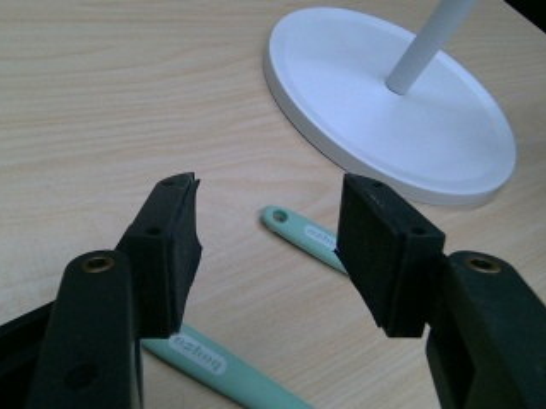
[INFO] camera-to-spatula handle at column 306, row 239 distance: 0.188 m
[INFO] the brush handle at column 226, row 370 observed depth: 0.140 m
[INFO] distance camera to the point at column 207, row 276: 0.166 m
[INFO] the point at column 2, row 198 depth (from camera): 0.153 m
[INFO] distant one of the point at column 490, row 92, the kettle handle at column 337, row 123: Can't see any kettle handle
